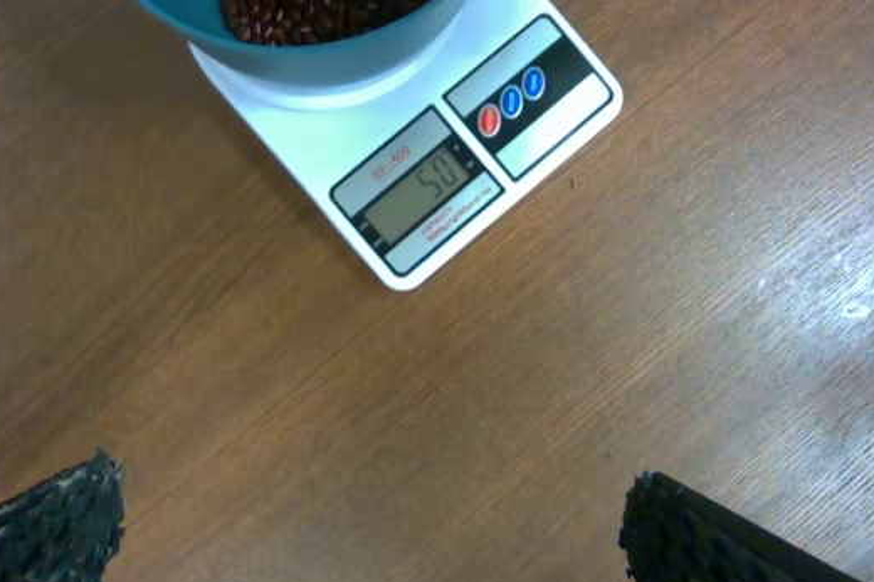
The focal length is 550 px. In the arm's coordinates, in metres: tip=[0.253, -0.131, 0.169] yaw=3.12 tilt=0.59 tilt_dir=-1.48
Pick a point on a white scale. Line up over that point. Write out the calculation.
White scale: pixel (417, 148)
Where the gripper would land: (406, 419)
Gap right in the picture ≈ 0.006 m
Gap up in the picture ≈ 0.131 m
Picture right, in the arm's axes = (cos(yaw), sin(yaw)) = (cos(3.12), sin(3.12)) = (-1.000, 0.022)
Picture up, in the arm's axes = (-sin(yaw), cos(yaw)) = (-0.022, -1.000)
Move = gap right × picture right + gap up × picture up = 0.006 × (-1.000, 0.022) + 0.131 × (-0.022, -1.000) = (-0.009, -0.131) m
Goal = tip + move = (0.253, -0.131) + (-0.009, -0.131) = (0.244, -0.262) m
Distance to move = √((-0.009)² + (-0.131)²) = 0.131 m
Lined up already (within 0.02 m)? 0.131 ≥ 0.02, so no
